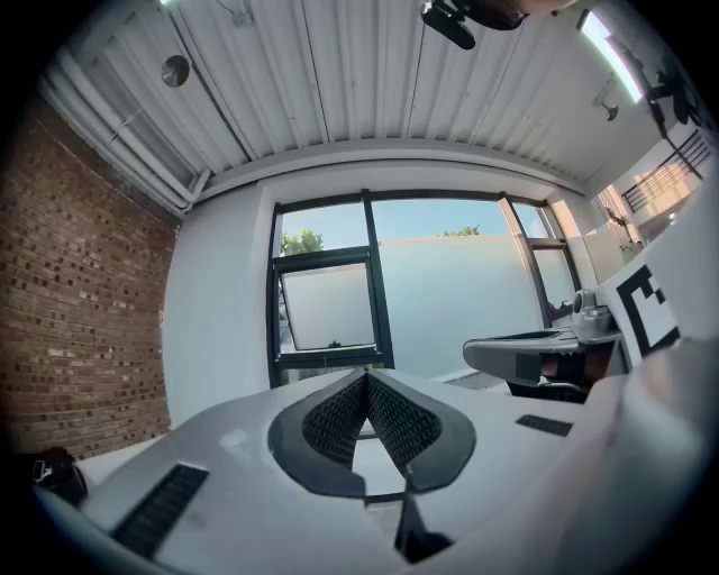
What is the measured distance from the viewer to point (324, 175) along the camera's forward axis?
1.331m

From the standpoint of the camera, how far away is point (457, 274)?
4.609 ft

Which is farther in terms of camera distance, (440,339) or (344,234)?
(344,234)

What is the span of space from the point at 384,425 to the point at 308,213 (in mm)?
1830

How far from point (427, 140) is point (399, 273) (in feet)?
4.273

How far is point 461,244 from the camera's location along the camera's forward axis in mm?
1477

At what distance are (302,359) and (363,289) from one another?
77.9 cm

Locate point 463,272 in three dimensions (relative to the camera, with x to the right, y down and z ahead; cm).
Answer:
(91.4, -13.3, 141.0)

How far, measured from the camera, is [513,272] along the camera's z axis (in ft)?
4.619

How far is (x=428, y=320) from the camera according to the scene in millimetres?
1313

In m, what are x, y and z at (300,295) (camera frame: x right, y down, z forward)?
(-0.576, 0.083, 1.521)

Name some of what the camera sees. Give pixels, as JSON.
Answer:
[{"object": "window", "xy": [376, 281]}]

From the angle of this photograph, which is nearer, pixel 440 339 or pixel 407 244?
pixel 440 339

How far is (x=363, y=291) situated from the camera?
151.8 centimetres

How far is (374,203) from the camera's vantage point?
157.6cm

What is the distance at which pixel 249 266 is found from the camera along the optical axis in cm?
110.8

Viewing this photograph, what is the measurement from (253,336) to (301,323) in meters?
0.534
